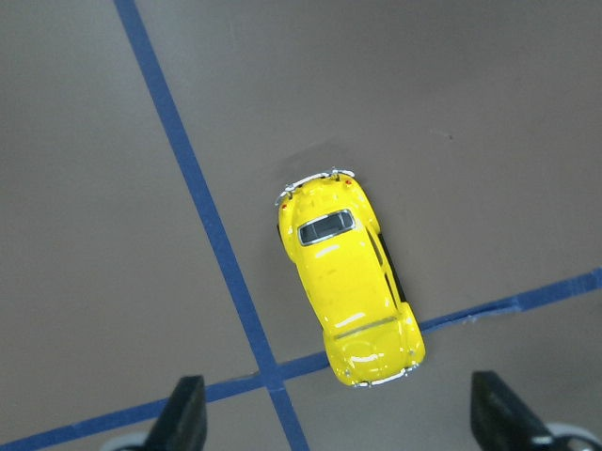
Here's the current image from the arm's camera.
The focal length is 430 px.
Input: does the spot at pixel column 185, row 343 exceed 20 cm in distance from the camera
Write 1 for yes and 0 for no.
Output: 1
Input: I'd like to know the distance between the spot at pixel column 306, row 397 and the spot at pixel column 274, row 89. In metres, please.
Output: 0.169 m
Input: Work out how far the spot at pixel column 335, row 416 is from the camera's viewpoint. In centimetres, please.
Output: 24.5 cm
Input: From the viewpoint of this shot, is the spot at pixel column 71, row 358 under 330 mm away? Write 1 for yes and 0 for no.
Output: 1
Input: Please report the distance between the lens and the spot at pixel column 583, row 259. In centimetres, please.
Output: 22.0 cm
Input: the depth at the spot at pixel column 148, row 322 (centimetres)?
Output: 24.5 cm
